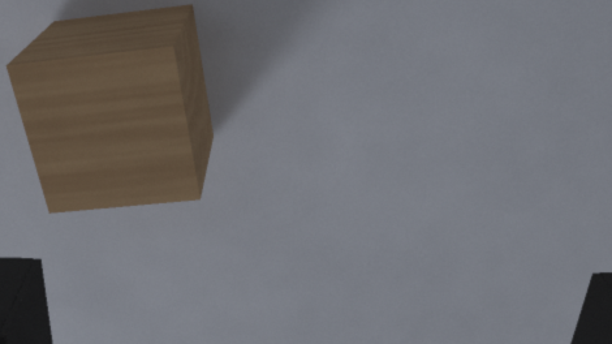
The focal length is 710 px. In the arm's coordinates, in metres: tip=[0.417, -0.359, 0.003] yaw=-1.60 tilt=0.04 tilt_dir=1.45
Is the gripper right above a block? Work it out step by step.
Block: pixel (116, 110)
Going straight down, the gripper lands at: (297, 90)
Error right in the image ≈ -0.040 m
Error up in the image ≈ 0.007 m (as if seen from straight overhead; perspective puts the point's pixel below the landing spot)
Image right, in the arm's axes = (cos(yaw), sin(yaw)) = (cos(-1.60), sin(-1.60)) = (-0.029, -1.000)
Image up, in the arm's axes = (-sin(yaw), cos(yaw)) = (1.000, -0.029)
Move = error right * image right + error up * image up = -0.040 * (-0.029, -1.000) + 0.007 * (1.000, -0.029) = (0.008, 0.040) m
New position = tip + move = (0.417, -0.359) + (0.008, 0.040) = (0.425, -0.319) m
Length of the move = sqrt(0.008^2 + 0.040^2) = 0.041 m
Lined up (within 0.02 m)? 0.041 >= 0.02, so no
